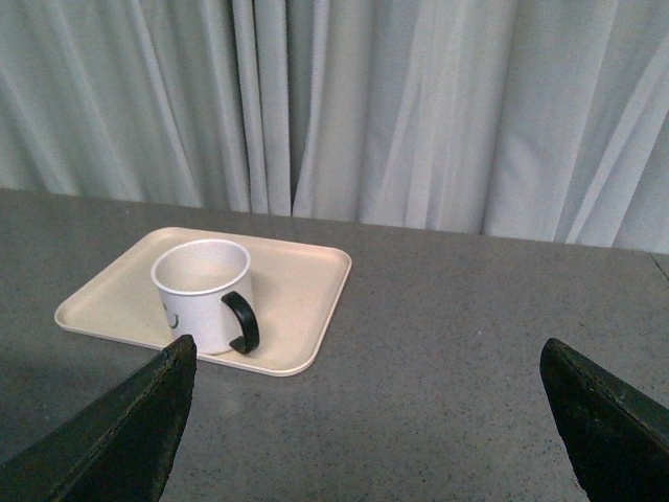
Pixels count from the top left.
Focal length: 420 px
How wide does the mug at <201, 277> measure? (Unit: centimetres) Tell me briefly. I'd estimate 8.2 cm.
